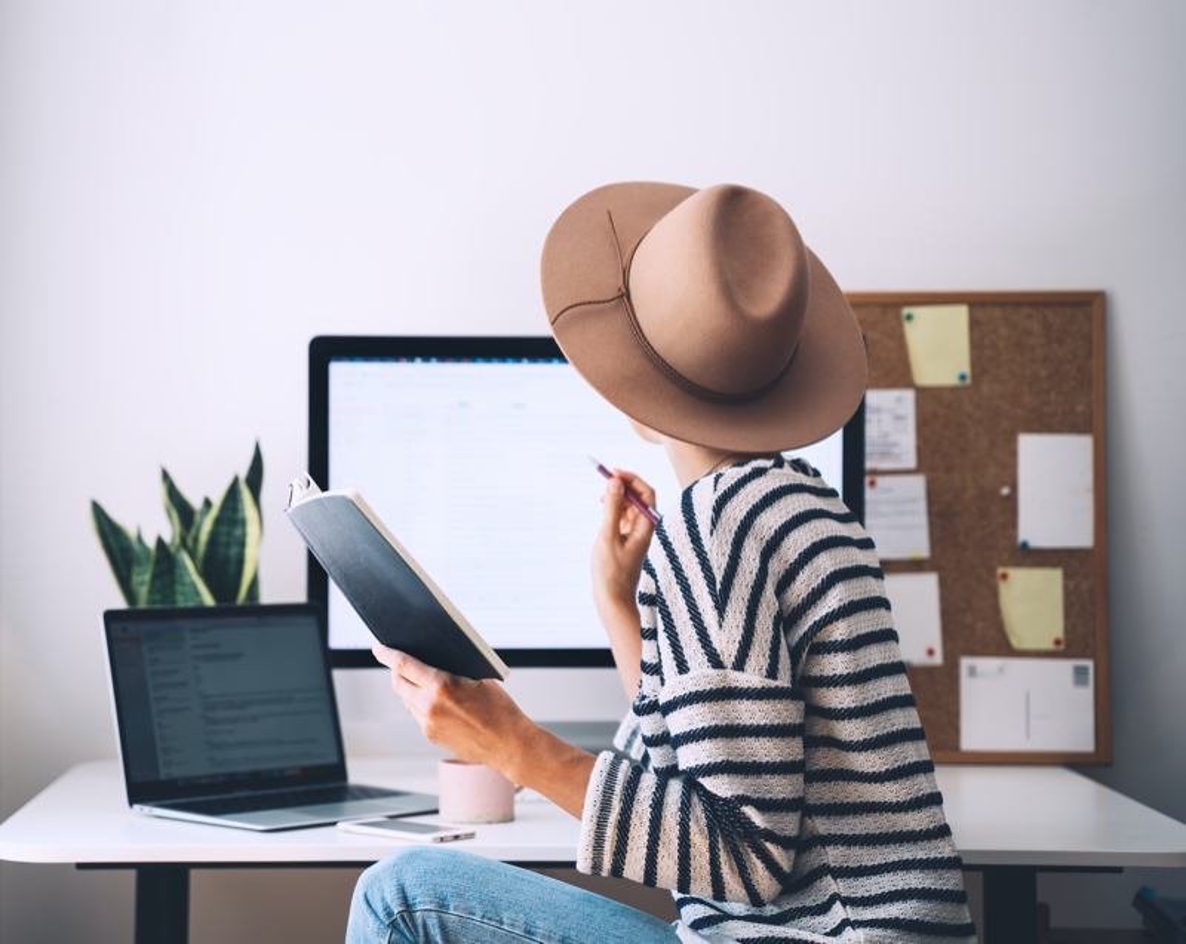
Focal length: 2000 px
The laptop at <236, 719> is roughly 0.29m across.
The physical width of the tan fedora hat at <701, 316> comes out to 0.32m.
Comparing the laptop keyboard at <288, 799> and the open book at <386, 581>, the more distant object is the laptop keyboard.
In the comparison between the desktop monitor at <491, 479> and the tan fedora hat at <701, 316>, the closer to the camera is the tan fedora hat.
